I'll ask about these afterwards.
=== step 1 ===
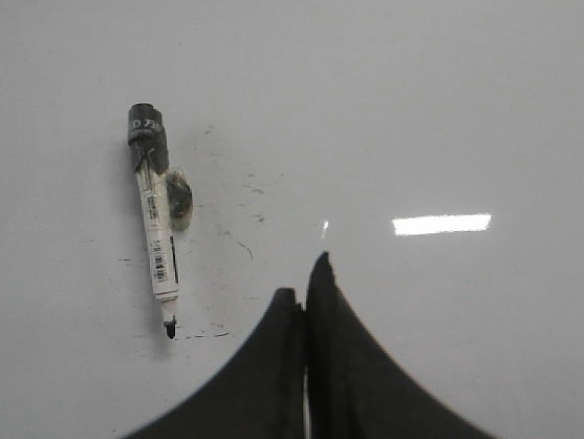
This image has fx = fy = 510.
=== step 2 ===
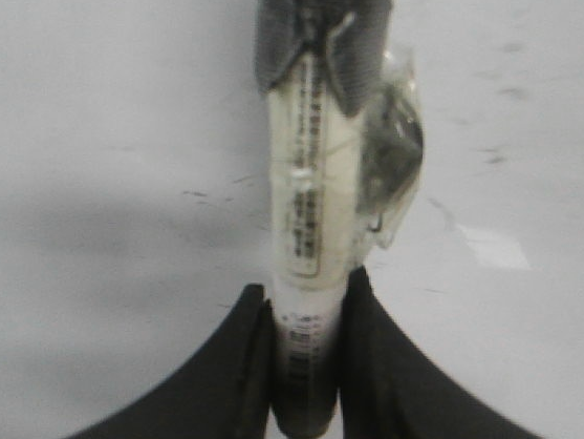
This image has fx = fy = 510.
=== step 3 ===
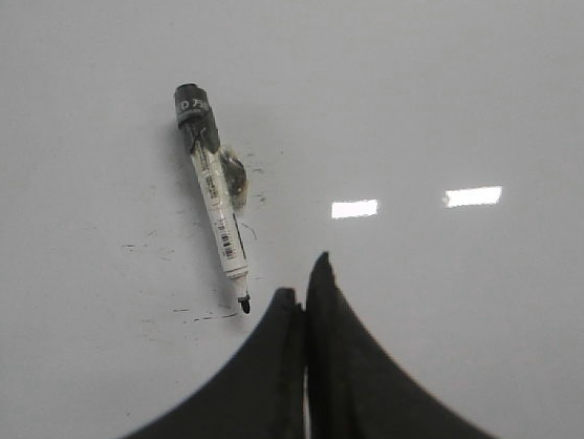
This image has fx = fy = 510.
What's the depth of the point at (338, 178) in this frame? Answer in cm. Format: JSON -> {"result_cm": 32.4}
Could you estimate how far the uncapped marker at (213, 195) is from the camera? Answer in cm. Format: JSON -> {"result_cm": 30.0}
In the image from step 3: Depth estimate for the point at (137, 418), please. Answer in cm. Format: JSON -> {"result_cm": 31.5}
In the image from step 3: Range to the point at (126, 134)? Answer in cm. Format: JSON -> {"result_cm": 33.0}
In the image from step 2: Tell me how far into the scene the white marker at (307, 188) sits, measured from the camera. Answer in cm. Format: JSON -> {"result_cm": 9.1}
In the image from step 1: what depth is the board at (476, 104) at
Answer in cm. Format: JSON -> {"result_cm": 33.6}
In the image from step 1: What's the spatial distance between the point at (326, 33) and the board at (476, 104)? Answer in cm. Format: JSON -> {"result_cm": 11.0}
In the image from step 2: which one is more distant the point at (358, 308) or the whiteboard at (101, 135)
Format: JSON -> {"result": "whiteboard at (101, 135)"}
